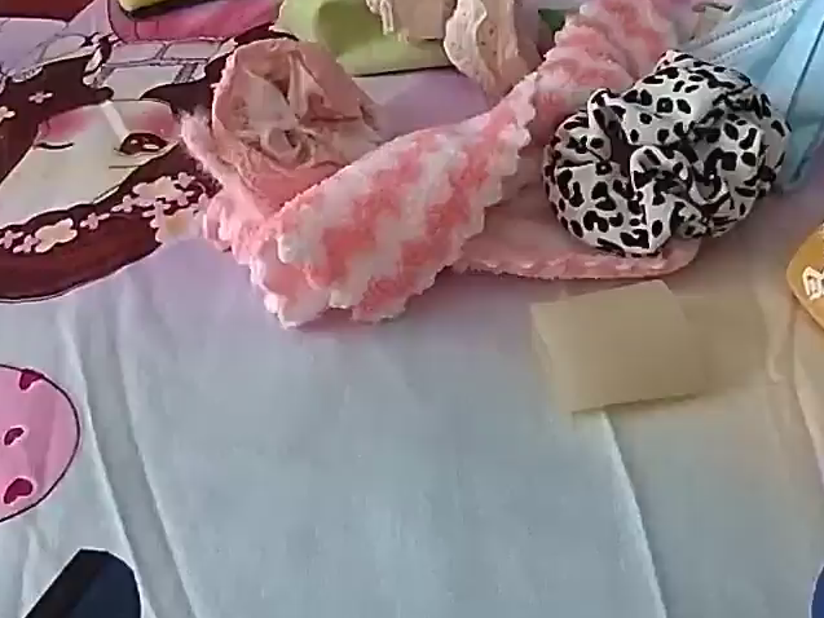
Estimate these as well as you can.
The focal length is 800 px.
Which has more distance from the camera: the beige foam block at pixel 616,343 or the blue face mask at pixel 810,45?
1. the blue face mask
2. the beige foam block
1. the blue face mask
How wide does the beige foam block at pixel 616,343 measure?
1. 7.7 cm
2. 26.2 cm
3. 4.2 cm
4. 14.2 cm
3. 4.2 cm
